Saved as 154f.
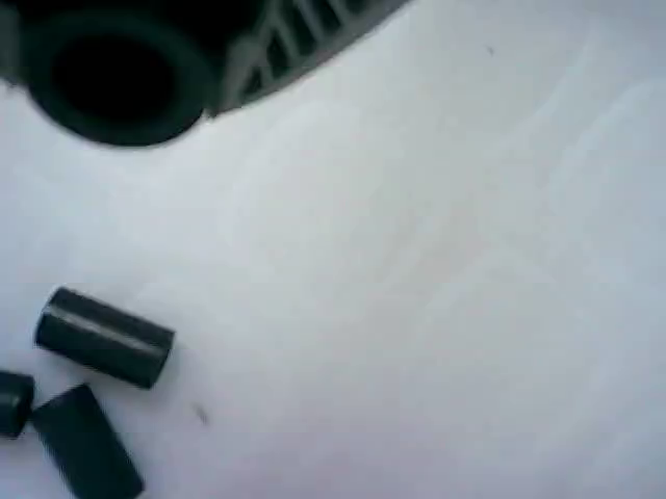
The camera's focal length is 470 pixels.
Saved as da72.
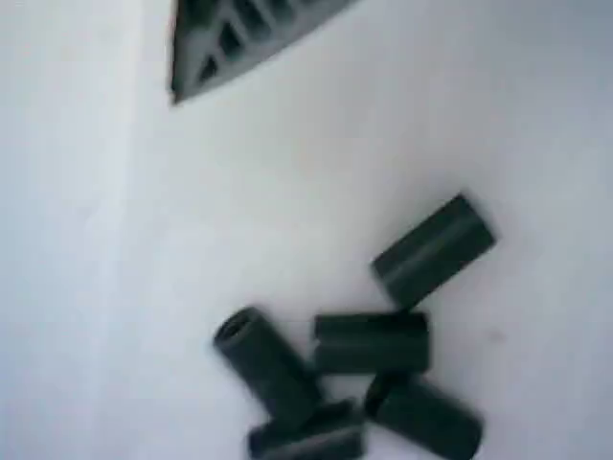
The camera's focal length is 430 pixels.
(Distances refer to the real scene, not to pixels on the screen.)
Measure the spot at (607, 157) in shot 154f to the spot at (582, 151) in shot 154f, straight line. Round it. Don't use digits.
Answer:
two centimetres
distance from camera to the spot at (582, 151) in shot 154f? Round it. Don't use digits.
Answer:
thirty-three centimetres
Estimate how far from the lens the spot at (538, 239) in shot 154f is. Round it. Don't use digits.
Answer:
thirty-three centimetres
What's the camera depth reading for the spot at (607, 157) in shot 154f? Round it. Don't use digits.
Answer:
thirty-four centimetres
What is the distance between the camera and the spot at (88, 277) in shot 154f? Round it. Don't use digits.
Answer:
twenty-nine centimetres
